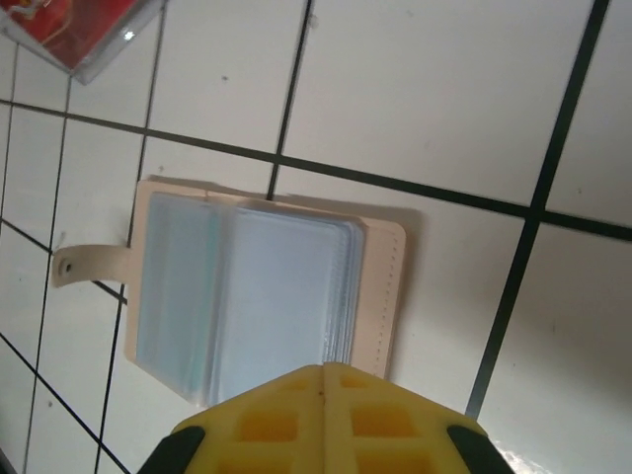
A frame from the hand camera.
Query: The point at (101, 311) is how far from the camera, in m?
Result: 0.25 metres
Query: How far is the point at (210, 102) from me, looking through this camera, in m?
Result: 0.19 metres
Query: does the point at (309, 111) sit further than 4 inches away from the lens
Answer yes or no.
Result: yes
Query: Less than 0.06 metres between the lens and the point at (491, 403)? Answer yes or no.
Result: no
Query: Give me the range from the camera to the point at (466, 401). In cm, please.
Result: 12 centimetres
